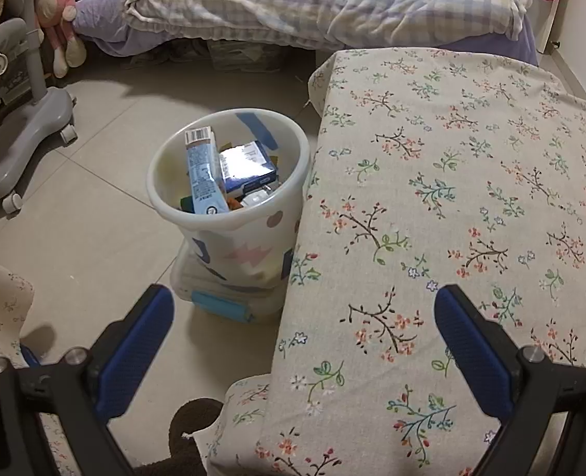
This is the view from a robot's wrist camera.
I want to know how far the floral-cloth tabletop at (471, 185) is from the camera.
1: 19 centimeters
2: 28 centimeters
2
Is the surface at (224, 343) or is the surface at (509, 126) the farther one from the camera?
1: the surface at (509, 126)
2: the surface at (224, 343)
2
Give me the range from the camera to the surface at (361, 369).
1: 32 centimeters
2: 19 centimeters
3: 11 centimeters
2
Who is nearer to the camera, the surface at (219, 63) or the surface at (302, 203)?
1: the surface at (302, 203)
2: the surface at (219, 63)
1
